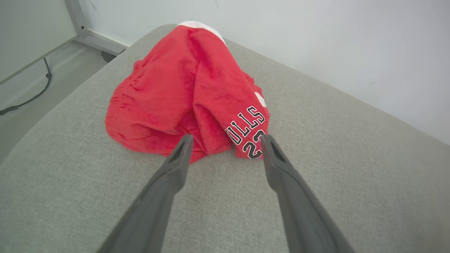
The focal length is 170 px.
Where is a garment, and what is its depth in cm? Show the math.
Pixel: (182, 95)
Edges: (126, 77), (267, 108)
Apparent size = sqrt((267 - 126)**2 + (108 - 77)**2) = 144 px
Real size ~ 16.3 cm
Distance = focal length * real size / apparent size = 170 * 16.3 / 144 = 19.2 cm
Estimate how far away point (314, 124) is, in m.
0.30
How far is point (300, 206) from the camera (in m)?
0.06
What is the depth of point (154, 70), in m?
0.17
